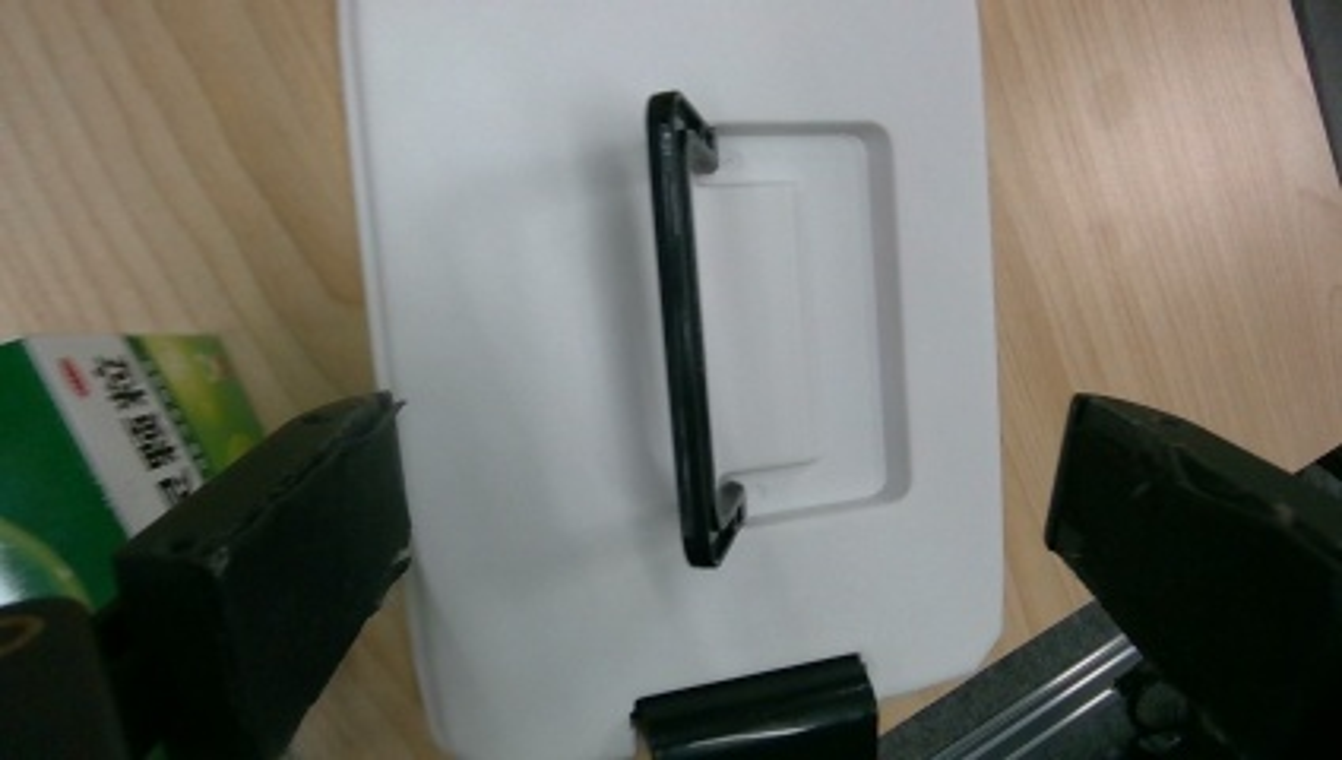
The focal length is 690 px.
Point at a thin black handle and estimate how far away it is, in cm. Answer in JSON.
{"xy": [682, 140], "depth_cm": 14.7}
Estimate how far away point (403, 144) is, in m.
0.167
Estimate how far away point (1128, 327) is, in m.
0.250
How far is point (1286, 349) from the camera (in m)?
0.267
